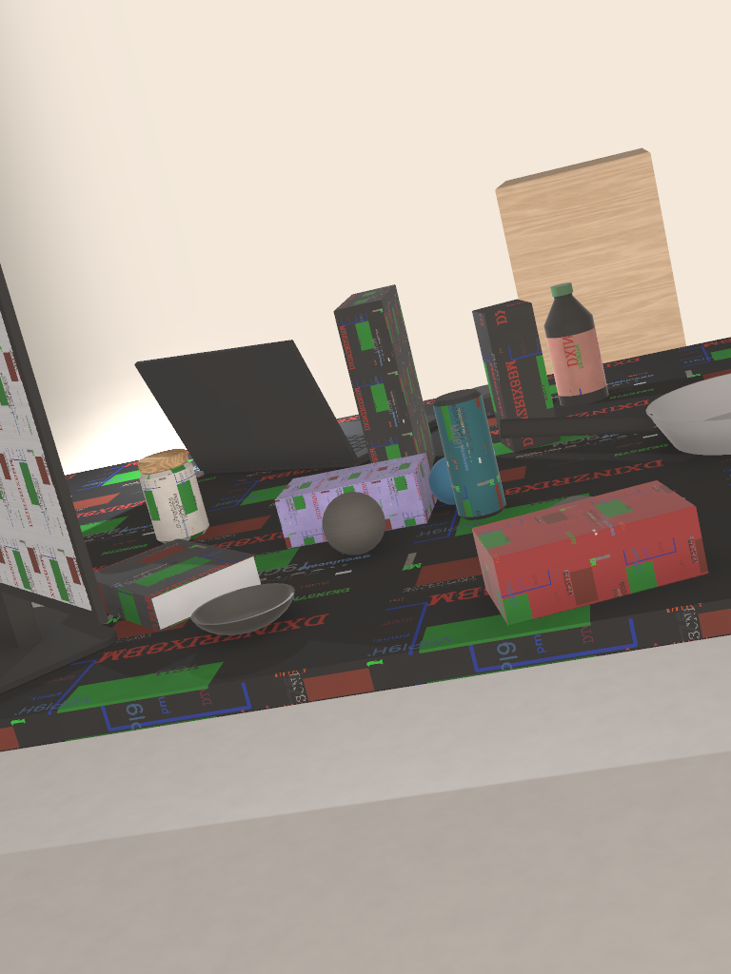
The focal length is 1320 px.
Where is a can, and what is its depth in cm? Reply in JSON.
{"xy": [469, 454], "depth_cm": 138.8}
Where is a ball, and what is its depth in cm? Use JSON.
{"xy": [353, 523], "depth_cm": 135.3}
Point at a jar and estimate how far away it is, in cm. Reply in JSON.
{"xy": [172, 496], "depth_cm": 161.2}
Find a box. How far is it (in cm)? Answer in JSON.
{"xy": [384, 376], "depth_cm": 157.1}
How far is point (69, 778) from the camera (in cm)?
342.5
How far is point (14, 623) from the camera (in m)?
1.314
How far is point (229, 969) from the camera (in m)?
2.391
